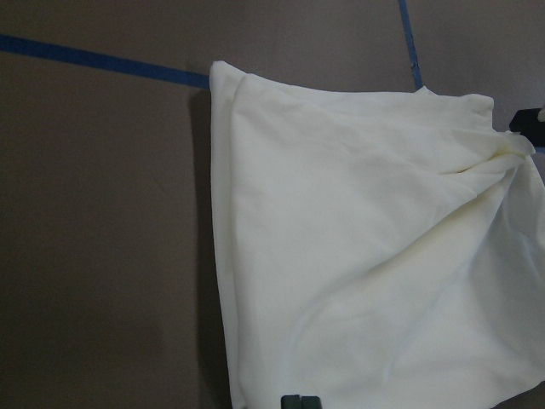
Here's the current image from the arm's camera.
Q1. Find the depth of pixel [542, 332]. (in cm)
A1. 32.4 centimeters

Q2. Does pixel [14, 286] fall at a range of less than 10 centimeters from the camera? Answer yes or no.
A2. No

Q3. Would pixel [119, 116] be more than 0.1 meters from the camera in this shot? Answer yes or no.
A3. Yes

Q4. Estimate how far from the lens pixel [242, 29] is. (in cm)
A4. 28.8 centimeters

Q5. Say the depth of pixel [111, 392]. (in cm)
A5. 19.4 centimeters

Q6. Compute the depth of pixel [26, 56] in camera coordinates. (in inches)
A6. 8.5 inches

